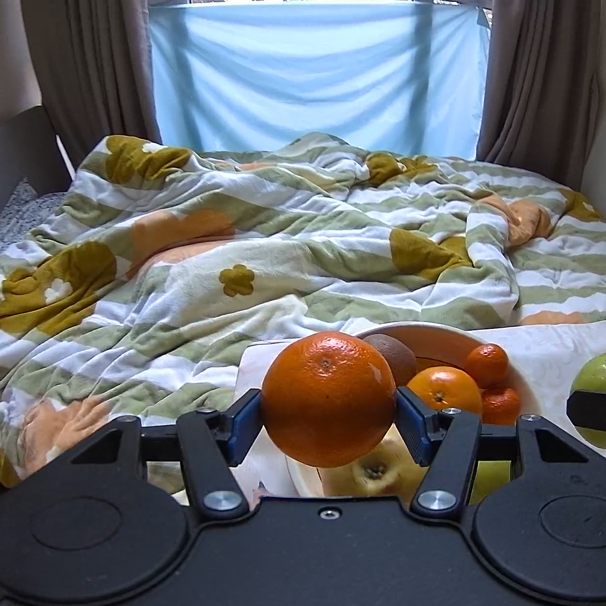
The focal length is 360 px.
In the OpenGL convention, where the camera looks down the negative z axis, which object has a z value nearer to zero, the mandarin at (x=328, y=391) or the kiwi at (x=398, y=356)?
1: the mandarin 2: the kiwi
1
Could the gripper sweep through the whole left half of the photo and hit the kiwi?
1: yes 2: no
2
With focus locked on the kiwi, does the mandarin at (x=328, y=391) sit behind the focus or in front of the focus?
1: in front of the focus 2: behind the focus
1
